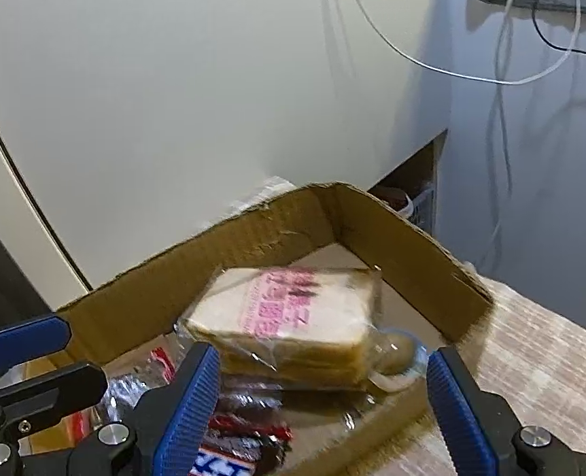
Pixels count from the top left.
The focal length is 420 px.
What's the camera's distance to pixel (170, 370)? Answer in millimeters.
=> Its depth is about 264 mm.
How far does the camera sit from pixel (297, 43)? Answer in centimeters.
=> Around 41.0 cm.
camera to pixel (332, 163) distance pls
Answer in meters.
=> 0.528 m or so.
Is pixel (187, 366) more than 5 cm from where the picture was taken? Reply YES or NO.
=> YES
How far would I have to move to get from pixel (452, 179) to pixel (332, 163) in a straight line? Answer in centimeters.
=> I get 35.3 cm.
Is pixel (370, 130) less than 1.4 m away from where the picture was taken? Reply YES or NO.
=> YES
